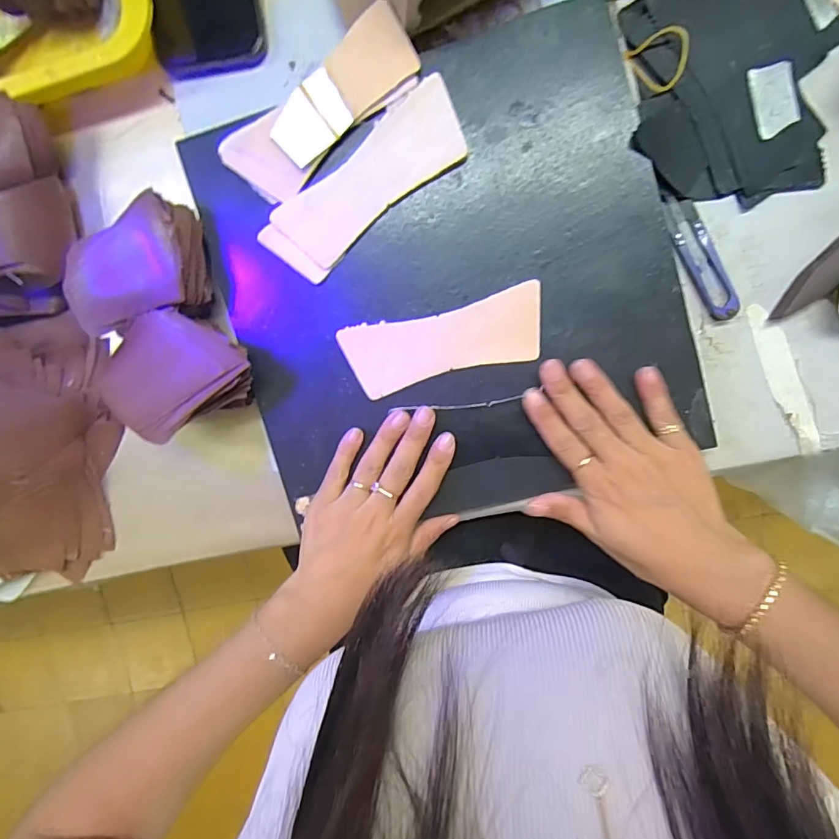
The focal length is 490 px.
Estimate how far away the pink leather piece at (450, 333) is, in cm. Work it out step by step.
Edges: (348, 364), (540, 314)
Actual size ≈ 13.9 cm
Size in the image = √((540 - 348)² + (364 - 314)²) = 198 px
Depth = focal length × actual size / size in the image = 490 × 13.9 / 198 = 34.4 cm
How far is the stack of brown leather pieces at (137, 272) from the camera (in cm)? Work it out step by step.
Edges: (62, 286), (203, 243)
Actual size ≈ 10.0 cm
Size in the image = √((203 - 62)² + (286 - 243)²) = 147 px
Depth = focal length × actual size / size in the image = 490 × 10.0 / 147 = 33.3 cm
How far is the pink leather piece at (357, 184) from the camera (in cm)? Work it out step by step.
Edges: (278, 257), (453, 104)
Actual size ≈ 15.6 cm
Size in the image = √((453 - 278)² + (257 - 104)²) = 232 px
Depth = focal length × actual size / size in the image = 490 × 15.6 / 232 = 32.9 cm
